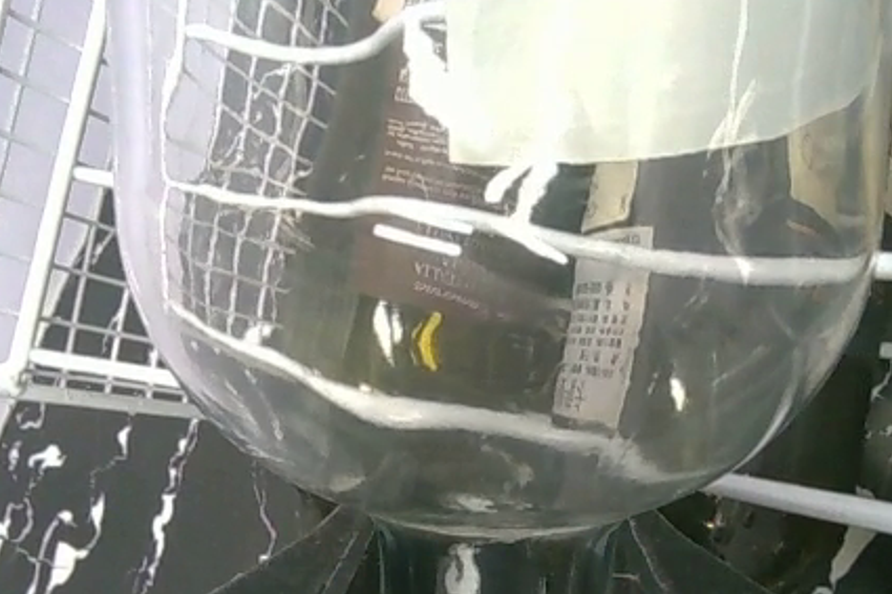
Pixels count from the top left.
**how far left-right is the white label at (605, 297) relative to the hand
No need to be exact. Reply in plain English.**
1 centimetre right, more or less.

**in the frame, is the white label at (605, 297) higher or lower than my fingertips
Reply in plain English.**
In the frame, the white label at (605, 297) appears higher than the fingertips.

